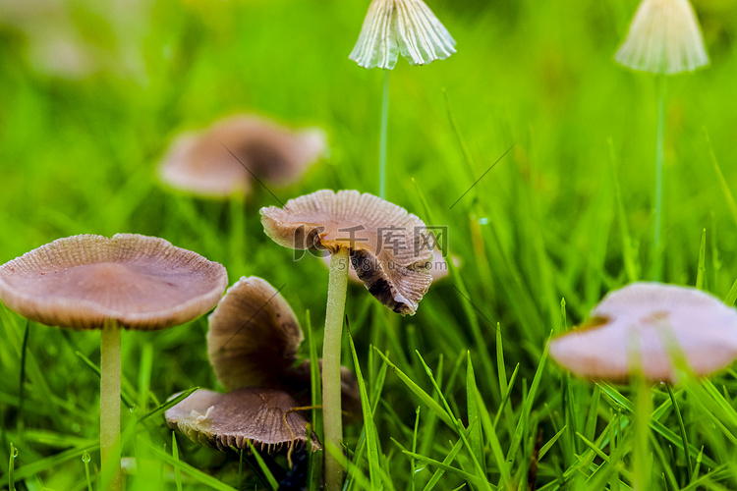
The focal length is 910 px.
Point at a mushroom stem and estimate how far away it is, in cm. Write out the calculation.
Pixel: (659, 179)
Edge pixels: (657, 279), (661, 75)
Apparent size = sqrt((661 - 657)^2 + (279 - 75)^2) = 204 px
Real size: about 4.0 cm
Distance = focal length * real size / apparent size = 910 * 4.0 / 204 = 17.8 cm
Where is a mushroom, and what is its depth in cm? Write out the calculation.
Pixel: (372, 260)
Edge pixels: (337, 487), (358, 192)
Apparent size = sqrt((358 - 337)^2 + (487 - 192)^2) = 296 px
Real size: about 4.9 cm
Distance = focal length * real size / apparent size = 910 * 4.9 / 296 = 15.1 cm
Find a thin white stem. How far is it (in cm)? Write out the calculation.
Pixel: (383, 137)
Edge pixels: (381, 198), (386, 70)
Apparent size = sqrt((386 - 381)^2 + (198 - 70)^2) = 128 px
Real size: about 2.4 cm
Distance = focal length * real size / apparent size = 910 * 2.4 / 128 = 17.1 cm
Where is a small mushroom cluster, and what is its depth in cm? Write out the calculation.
Pixel: (253, 376)
Edge pixels: (245, 449), (264, 280)
Apparent size = sqrt((264 - 245)^2 + (449 - 280)^2) = 170 px
Real size: about 3.0 cm
Distance = focal length * real size / apparent size = 910 * 3.0 / 170 = 16.1 cm
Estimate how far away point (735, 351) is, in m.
0.12
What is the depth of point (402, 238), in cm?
15.2
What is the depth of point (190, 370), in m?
0.19
